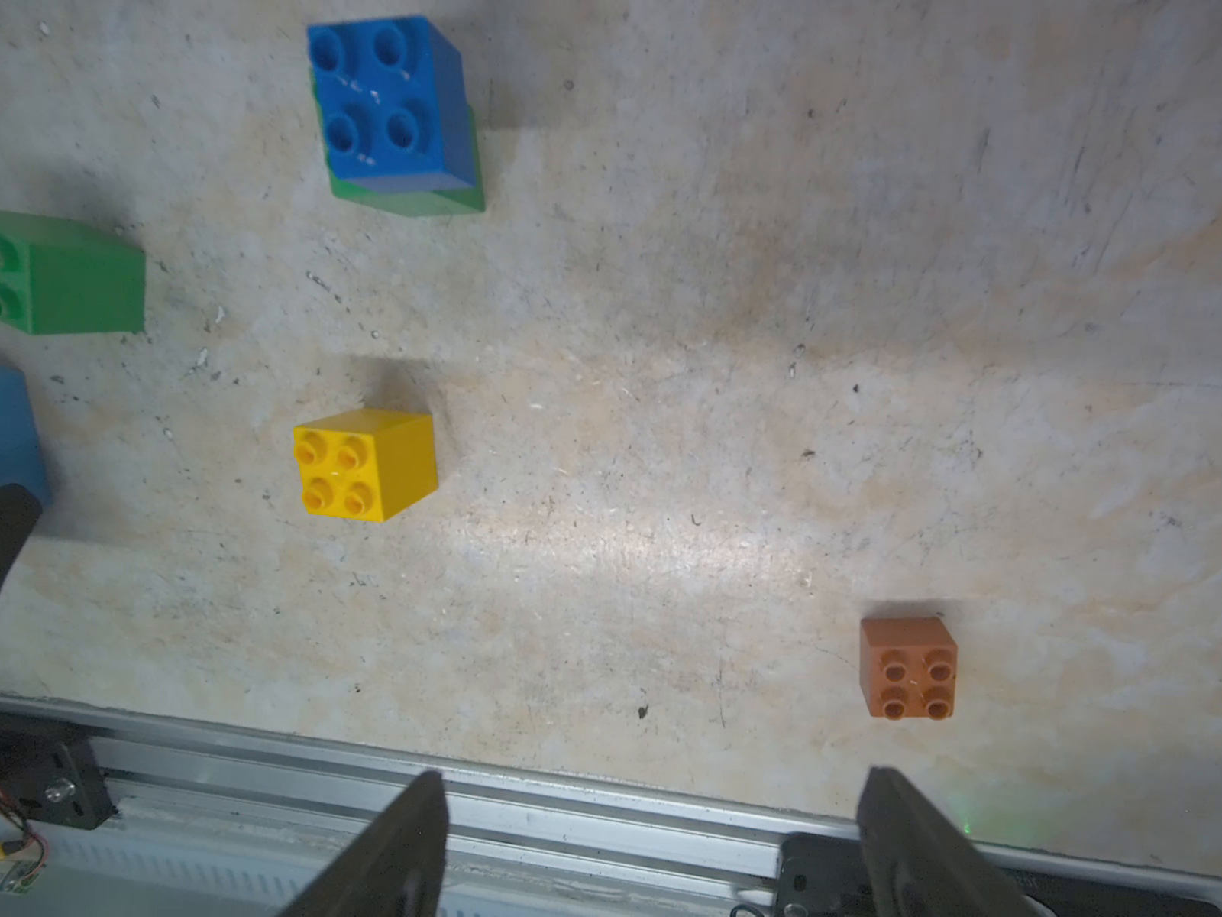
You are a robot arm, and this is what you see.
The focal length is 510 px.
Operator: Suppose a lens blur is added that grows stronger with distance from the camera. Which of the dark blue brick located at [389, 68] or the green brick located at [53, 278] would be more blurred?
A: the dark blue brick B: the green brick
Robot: B
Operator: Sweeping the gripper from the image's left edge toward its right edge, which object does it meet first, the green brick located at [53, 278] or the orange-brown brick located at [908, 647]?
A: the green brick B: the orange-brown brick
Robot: A
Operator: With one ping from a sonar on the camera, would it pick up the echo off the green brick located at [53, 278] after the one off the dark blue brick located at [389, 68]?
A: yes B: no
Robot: A
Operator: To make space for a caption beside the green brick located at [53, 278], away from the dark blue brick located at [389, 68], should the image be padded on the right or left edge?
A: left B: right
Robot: A
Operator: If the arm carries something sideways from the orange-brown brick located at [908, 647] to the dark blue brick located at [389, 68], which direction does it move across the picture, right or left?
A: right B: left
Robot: B
